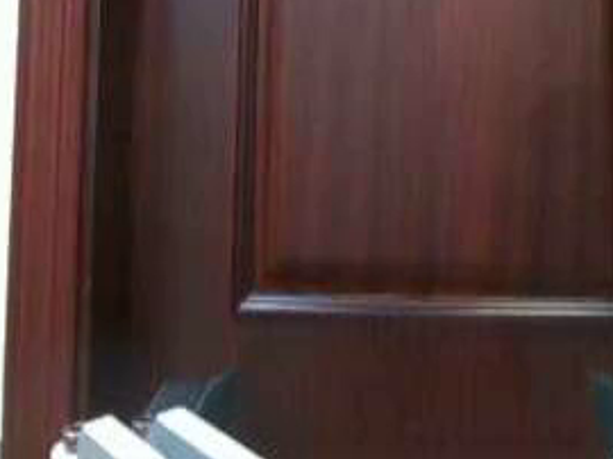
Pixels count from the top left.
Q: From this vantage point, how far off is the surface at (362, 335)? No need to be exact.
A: I'd estimate 797 millimeters.
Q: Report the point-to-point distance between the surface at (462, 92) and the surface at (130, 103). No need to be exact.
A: Around 359 millimeters, point to point.
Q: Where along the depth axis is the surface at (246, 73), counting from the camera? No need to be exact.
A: Around 822 millimeters.
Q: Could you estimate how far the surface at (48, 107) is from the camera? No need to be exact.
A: Approximately 732 millimeters.
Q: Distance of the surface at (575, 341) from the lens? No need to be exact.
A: Roughly 767 millimeters.
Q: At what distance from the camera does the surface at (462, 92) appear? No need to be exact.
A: About 792 millimeters.
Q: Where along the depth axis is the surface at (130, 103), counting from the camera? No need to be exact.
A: Approximately 809 millimeters.
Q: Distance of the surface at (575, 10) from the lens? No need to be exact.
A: Around 778 millimeters.
